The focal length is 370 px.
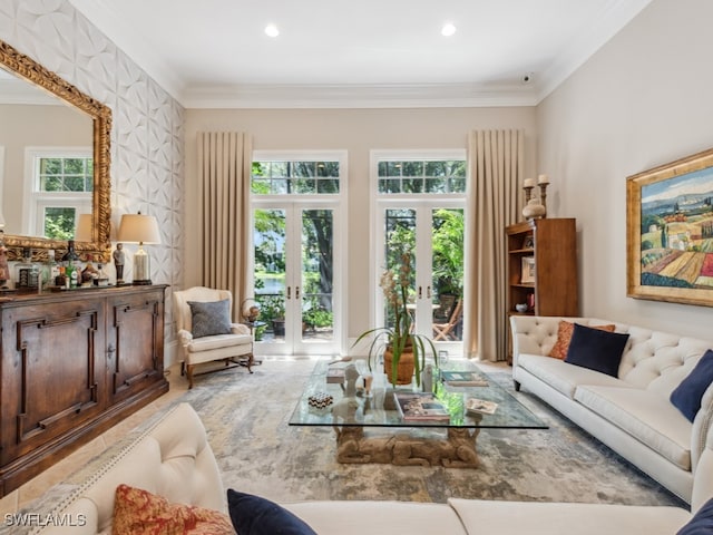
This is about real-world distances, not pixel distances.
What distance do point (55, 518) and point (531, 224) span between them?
4.26m

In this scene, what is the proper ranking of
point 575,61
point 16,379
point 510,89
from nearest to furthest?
point 16,379 < point 575,61 < point 510,89

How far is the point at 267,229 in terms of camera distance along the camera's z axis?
16.6 ft

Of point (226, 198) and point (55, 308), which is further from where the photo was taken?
point (226, 198)

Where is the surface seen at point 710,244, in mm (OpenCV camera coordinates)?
(2361, -152, 2459)

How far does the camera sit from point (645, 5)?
9.98 ft

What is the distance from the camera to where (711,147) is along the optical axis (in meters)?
2.47

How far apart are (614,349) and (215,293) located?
408 cm

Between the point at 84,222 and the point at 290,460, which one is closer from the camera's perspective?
the point at 290,460

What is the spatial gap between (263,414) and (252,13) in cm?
361

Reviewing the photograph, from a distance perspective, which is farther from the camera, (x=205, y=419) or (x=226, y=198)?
(x=226, y=198)

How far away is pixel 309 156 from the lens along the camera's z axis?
16.3 ft

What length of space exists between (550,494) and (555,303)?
2.34m

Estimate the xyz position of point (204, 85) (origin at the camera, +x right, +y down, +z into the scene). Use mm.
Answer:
(-1964, -2353, 4758)

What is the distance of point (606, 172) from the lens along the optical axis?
3551mm

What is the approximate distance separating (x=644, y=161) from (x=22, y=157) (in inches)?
189

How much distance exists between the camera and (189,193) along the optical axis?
4949 mm

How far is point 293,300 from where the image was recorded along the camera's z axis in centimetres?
504

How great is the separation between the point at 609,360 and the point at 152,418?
372 cm

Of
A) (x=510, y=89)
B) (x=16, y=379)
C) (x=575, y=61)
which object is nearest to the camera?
(x=16, y=379)

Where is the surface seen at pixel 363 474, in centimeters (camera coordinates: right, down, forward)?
(4, 123, 218)

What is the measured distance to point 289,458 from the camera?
2379mm

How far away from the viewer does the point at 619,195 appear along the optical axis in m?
3.36
